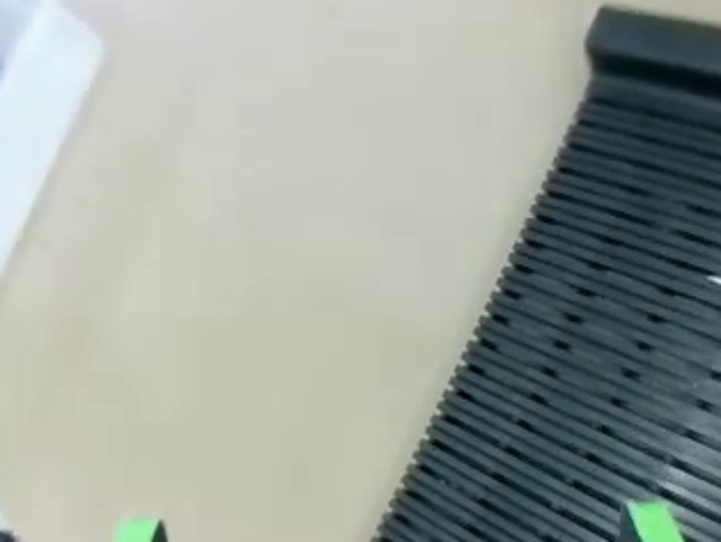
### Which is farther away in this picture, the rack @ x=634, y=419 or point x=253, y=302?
Point x=253, y=302 is the farther one.

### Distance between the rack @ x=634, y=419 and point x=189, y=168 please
My estimate is 44.8 centimeters.

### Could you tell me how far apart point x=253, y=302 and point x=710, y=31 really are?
That's roughly 36.5 centimeters.

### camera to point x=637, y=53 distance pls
Around 44.1 centimeters.

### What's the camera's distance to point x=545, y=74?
Maybe 52.5 centimeters.

